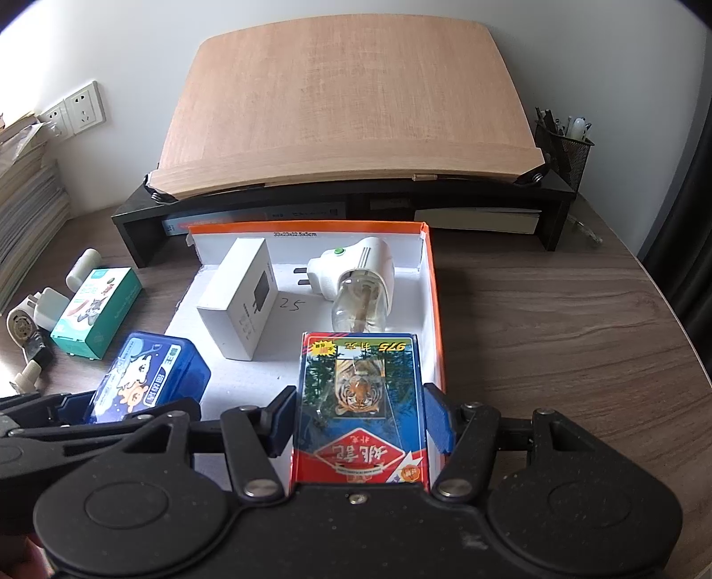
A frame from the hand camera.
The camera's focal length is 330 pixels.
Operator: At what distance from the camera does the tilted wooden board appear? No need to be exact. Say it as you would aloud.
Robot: two hundred eighty-four millimetres
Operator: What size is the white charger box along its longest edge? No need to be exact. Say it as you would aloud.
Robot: ninety millimetres
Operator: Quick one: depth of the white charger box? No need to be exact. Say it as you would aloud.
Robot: two hundred twenty-one millimetres
